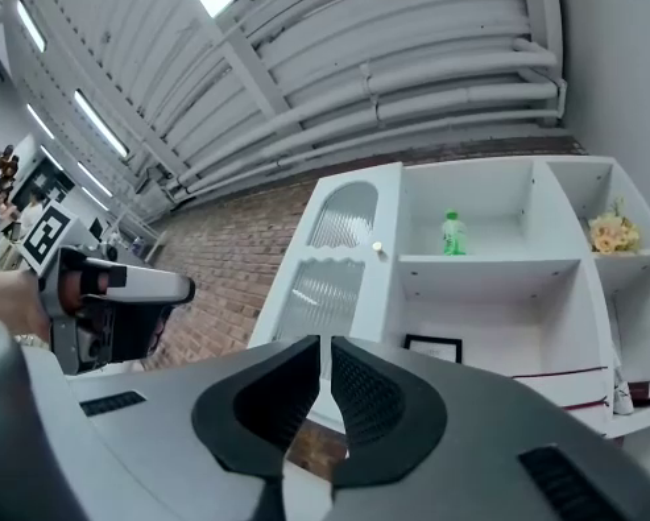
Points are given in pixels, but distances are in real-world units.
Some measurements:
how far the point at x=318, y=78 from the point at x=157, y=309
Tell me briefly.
Looks like 64.3 inches.

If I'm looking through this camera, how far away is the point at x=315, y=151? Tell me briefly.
Close to 49.9 inches.

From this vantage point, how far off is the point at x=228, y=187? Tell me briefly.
78.1 inches.

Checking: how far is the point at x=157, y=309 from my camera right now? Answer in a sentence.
The depth is 6.5 inches.

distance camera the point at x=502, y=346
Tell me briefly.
Close to 15.5 inches.

